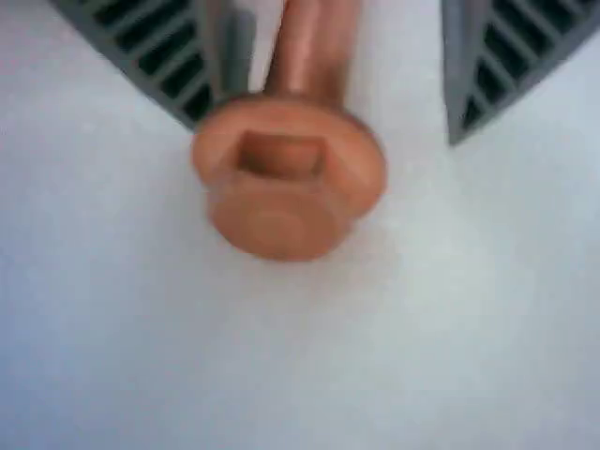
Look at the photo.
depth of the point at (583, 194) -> approximately 107 mm
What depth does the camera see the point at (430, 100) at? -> approximately 98 mm
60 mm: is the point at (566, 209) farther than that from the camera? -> yep
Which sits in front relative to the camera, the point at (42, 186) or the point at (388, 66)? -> the point at (388, 66)
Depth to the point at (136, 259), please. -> approximately 135 mm
